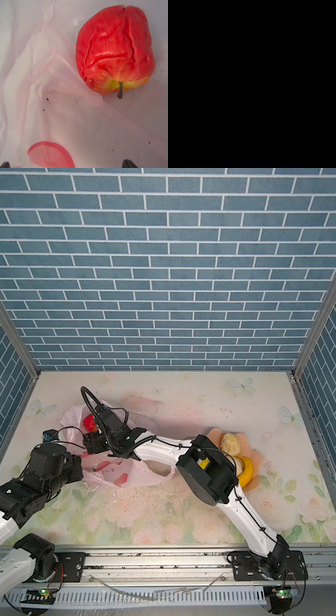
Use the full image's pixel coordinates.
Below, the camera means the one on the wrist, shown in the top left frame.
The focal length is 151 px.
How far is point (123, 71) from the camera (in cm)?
11.6
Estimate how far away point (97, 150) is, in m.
0.152
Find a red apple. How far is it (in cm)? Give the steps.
Position in the image: (115, 51)
Edge pixels: (106, 8), (120, 84)
Apparent size = sqrt((120 - 106)**2 + (84 - 8)**2) = 77 px
True size ~ 6.2 cm
Depth = focal length * true size / apparent size = 151 * 6.2 / 77 = 12.2 cm
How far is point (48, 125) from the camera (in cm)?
18.2
